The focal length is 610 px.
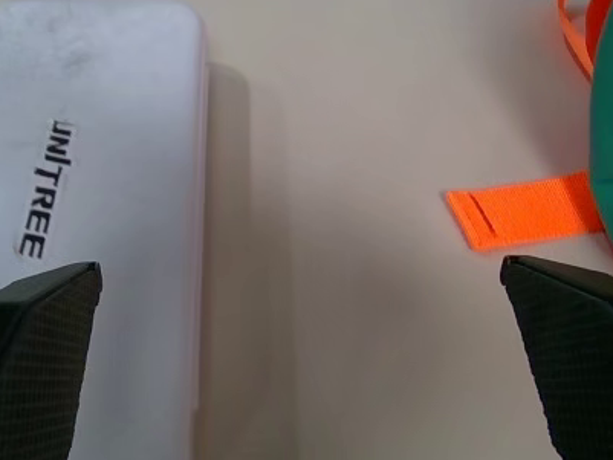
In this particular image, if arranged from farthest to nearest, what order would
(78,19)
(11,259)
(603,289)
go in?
(78,19)
(11,259)
(603,289)

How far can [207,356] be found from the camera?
0.162 m

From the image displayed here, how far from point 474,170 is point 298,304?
0.085 metres

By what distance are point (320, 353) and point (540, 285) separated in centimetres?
8.4

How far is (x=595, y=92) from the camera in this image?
191 mm

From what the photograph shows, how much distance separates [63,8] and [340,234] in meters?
0.123

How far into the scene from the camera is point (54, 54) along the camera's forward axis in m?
0.188

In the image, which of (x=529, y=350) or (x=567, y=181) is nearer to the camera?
(x=529, y=350)

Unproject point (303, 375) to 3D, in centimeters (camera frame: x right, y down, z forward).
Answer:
(-0.1, 3.9, 16.2)

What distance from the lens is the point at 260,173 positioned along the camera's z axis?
20.2 cm

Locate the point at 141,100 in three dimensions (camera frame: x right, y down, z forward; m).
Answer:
(-0.051, -0.040, 0.183)

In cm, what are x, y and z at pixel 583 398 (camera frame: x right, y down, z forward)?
(3.6, 2.2, 8.1)

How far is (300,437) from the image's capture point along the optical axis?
0.151 metres

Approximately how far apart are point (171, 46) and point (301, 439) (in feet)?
0.430

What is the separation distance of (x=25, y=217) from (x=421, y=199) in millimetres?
124

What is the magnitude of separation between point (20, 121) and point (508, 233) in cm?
15.5

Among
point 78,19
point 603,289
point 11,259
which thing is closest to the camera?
point 603,289

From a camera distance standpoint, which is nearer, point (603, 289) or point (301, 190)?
point (603, 289)

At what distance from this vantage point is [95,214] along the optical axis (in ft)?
0.514

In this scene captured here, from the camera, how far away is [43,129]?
17.0cm

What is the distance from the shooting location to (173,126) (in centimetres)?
17.9

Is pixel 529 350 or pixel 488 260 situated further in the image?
pixel 488 260

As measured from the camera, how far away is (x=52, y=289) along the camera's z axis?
0.263 feet
